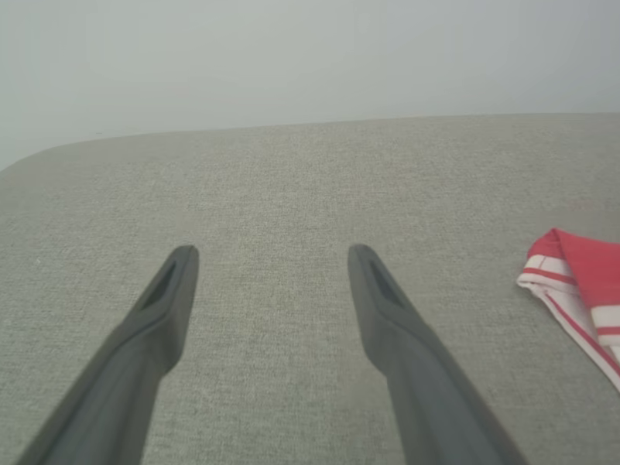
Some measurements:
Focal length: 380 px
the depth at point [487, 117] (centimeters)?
41.4
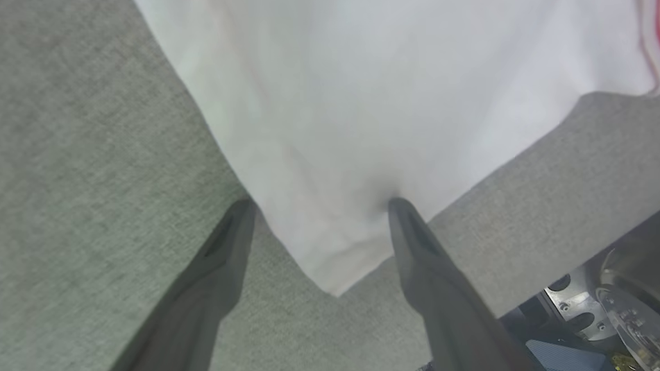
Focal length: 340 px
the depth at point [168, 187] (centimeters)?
9.9
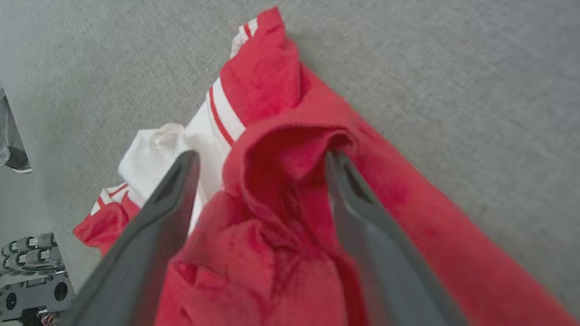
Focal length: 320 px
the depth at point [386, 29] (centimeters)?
17.1
